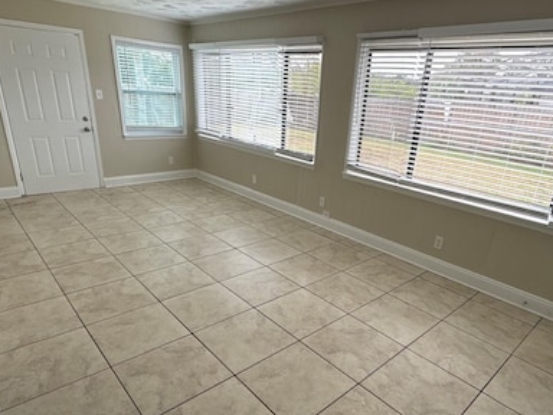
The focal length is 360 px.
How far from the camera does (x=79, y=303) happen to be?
2.61 meters

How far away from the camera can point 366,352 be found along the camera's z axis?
7.05 feet

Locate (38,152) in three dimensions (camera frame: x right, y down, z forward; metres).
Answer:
(-2.97, -0.66, 4.92)

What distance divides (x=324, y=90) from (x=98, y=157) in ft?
11.1

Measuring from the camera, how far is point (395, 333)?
7.66ft

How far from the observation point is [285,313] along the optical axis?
255 cm

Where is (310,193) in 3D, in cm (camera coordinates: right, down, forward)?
(44, -14, 431)

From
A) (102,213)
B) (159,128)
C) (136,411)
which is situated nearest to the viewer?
(136,411)

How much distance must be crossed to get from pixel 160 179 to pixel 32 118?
5.75ft

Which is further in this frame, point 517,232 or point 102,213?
point 102,213

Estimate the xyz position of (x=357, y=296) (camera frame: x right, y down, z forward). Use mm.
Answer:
(678, 734, 2798)

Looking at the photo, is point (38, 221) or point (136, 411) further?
point (38, 221)

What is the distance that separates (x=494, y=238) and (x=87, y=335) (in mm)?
3048

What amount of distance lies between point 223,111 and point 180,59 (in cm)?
112

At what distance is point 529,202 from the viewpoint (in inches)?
101

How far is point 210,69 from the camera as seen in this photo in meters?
5.55

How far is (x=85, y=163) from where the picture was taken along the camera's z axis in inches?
208

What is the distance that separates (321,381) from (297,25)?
3.67m

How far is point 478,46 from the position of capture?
2.69 m

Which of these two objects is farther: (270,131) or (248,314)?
(270,131)

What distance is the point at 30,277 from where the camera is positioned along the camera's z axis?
2.95m

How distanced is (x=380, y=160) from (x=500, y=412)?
7.84ft

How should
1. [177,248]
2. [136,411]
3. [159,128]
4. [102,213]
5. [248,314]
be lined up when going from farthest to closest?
[159,128] > [102,213] > [177,248] > [248,314] > [136,411]
